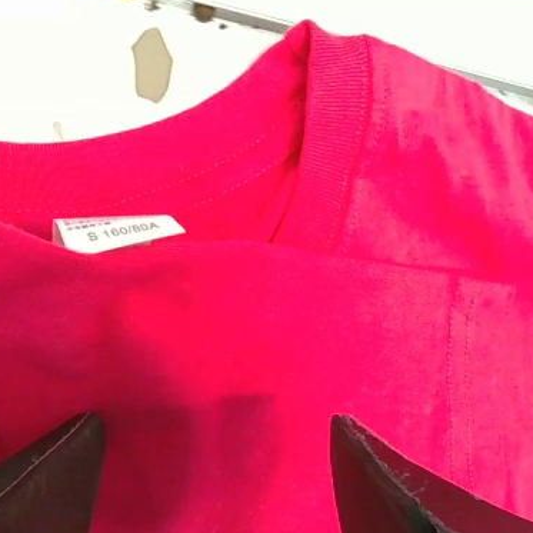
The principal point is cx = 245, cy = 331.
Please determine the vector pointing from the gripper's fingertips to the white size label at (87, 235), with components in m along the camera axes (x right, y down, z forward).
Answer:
-0.031, -0.048, -0.010
